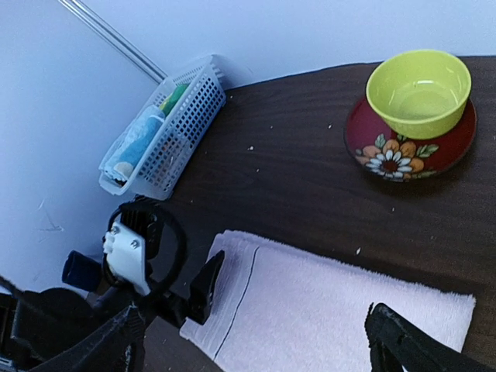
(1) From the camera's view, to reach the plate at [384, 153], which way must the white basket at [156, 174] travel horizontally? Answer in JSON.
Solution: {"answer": "right"}
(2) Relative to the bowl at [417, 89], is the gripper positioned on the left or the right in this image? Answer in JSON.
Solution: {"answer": "left"}
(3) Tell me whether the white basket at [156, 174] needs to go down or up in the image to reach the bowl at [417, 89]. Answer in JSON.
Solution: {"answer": "up"}
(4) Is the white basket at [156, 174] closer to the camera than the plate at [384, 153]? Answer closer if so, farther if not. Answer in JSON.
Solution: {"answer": "farther"}
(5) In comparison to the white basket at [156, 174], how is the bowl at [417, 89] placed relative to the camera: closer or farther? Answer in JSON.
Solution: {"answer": "closer"}
